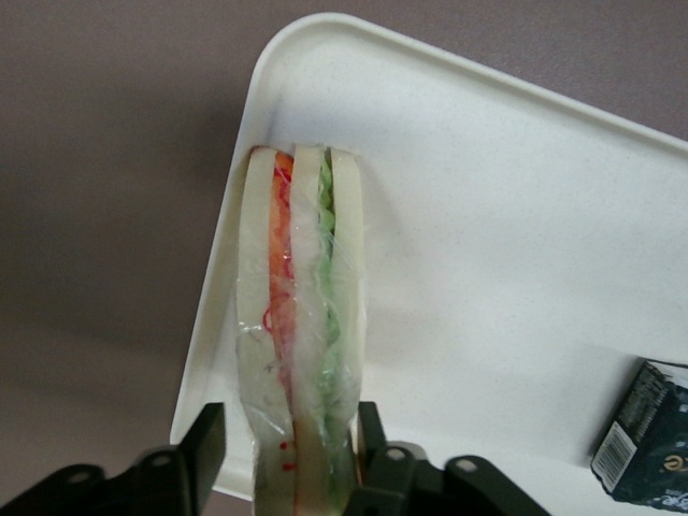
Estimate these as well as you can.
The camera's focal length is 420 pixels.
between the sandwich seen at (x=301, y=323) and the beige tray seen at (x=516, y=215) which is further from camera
The beige tray.
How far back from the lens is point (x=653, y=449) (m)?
Approx. 0.210 m.
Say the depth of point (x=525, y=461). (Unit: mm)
Approx. 238 mm.
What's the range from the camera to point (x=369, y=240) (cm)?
Approx. 20.1 cm.
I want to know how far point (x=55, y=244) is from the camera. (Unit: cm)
Approx. 21.0 cm.
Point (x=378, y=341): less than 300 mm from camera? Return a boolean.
True
